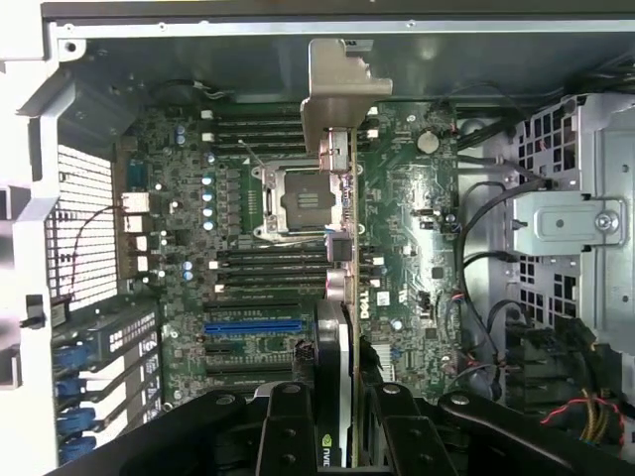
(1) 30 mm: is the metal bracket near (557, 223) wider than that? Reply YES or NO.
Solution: YES
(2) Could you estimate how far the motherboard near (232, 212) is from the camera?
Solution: Approximately 360 mm
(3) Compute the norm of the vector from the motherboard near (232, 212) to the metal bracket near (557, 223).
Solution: Approximately 268 mm
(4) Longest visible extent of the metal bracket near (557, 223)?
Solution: Approximately 87 mm
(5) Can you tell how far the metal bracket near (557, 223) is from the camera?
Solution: Approximately 292 mm
